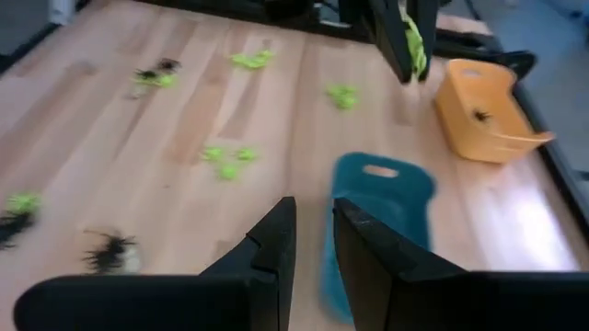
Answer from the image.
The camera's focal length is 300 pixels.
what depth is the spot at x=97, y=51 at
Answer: Estimated at 42.8 centimetres.
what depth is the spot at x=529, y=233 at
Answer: Estimated at 33.5 centimetres.
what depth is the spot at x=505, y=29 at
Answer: Estimated at 262.9 centimetres.
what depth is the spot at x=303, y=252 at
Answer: Estimated at 28.8 centimetres.
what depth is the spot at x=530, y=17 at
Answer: Estimated at 288.5 centimetres.
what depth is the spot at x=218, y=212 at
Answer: Estimated at 30.1 centimetres.
